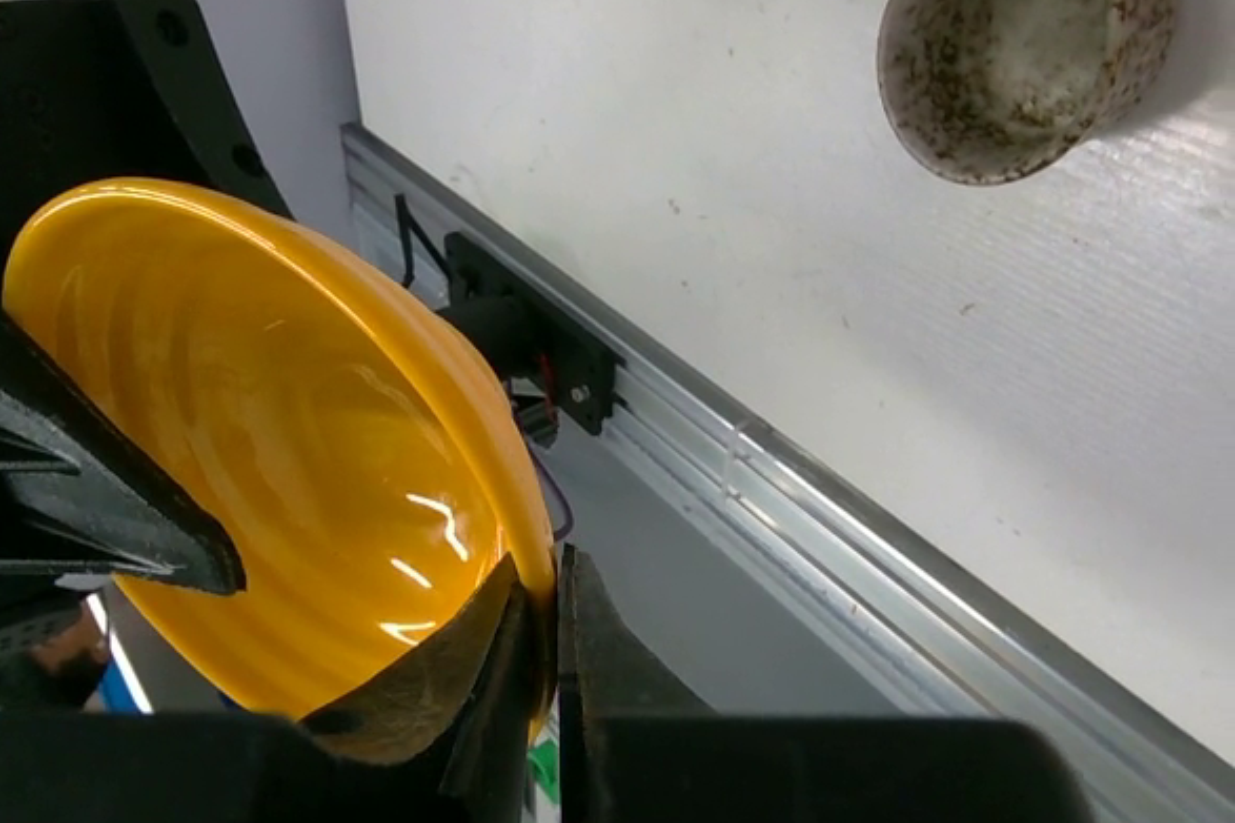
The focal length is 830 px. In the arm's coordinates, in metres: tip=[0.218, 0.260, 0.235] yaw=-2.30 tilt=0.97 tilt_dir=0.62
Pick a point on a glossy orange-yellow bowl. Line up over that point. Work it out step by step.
Glossy orange-yellow bowl: pixel (331, 419)
Going straight down, the gripper lands at: (1169, 254)
Gap right in the image ≈ -0.063 m
Gap up in the image ≈ 0.001 m
Image right, in the arm's axes = (cos(yaw), sin(yaw)) = (cos(-2.30), sin(-2.30)) = (-0.666, -0.746)
Image up, in the arm's axes = (-sin(yaw), cos(yaw)) = (0.746, -0.666)
Move = gap right × image right + gap up × image up = -0.063 × (-0.666, -0.746) + 0.001 × (0.746, -0.666) = (0.043, 0.046) m
Target = tip + move = (0.218, 0.260) + (0.043, 0.046) = (0.261, 0.306) m
Length of the move = √(0.043² + 0.046²) = 0.063 m
Already lined up (within 0.02 m)? 0.063 ≥ 0.02, so no
